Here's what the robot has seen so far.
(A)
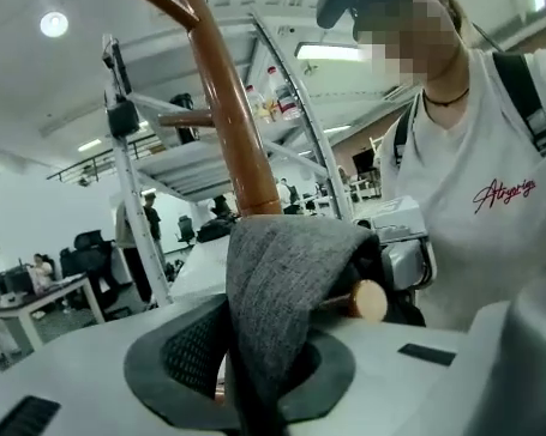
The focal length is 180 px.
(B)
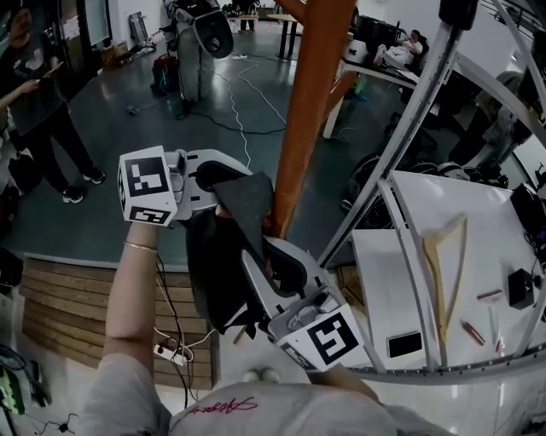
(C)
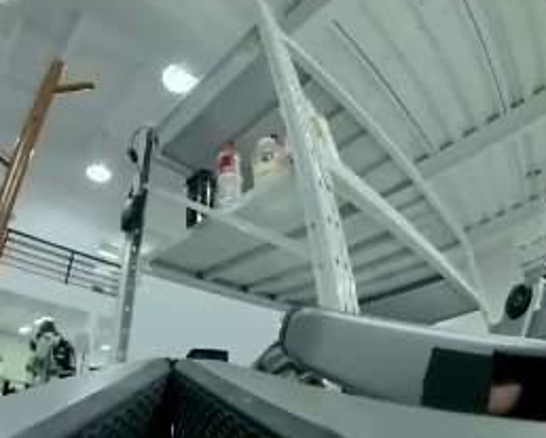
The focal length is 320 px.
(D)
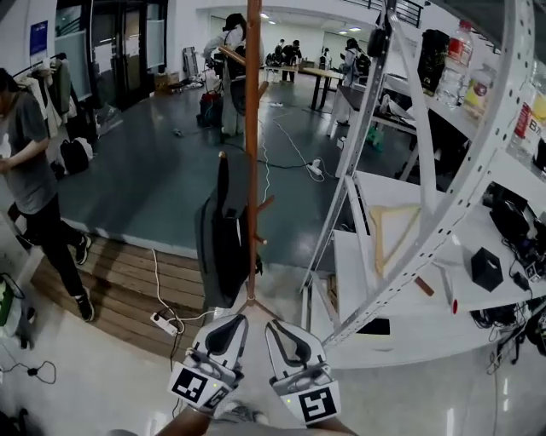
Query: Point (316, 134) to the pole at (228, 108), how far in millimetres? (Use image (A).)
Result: 477 millimetres.
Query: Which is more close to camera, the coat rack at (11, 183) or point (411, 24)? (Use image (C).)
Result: The coat rack at (11, 183).
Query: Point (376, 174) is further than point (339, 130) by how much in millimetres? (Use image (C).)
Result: 275 millimetres.
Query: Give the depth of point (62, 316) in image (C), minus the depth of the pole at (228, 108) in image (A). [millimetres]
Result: 5066 millimetres.
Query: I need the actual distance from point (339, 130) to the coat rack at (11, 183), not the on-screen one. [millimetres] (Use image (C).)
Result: 1019 millimetres.
